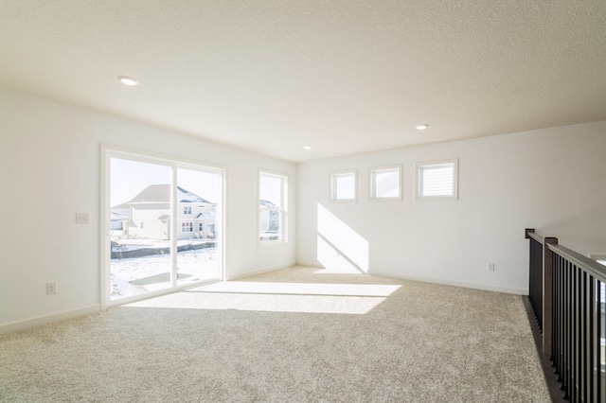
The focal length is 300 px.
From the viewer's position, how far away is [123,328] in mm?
3080

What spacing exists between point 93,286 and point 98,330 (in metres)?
0.79

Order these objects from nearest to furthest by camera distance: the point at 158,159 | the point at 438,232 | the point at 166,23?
the point at 166,23 → the point at 158,159 → the point at 438,232

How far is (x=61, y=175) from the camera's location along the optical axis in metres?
3.36

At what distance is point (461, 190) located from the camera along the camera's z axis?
4.92m

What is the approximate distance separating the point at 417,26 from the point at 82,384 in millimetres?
3317

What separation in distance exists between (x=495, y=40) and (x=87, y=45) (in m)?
2.92

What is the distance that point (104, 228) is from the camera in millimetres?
3705

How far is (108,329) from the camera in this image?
305 centimetres

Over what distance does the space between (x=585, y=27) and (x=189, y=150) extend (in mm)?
4559

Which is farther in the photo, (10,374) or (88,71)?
(88,71)

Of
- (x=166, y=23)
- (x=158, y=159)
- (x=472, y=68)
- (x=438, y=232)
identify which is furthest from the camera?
(x=438, y=232)

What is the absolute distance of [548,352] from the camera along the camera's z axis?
2.42 metres

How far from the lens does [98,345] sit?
2689mm

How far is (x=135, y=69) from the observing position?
102 inches

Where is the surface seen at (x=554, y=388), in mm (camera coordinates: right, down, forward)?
(1629, 1212, 1957)

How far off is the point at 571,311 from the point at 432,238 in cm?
350

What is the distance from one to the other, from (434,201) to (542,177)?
4.90 ft

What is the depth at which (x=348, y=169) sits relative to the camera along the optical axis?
6176mm

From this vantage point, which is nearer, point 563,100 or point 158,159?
point 563,100

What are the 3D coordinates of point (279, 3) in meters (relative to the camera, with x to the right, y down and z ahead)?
(-0.14, -1.16, 1.77)

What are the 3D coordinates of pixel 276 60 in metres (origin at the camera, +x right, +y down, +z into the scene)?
(-0.22, -1.13, 2.41)

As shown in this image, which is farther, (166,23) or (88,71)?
(88,71)
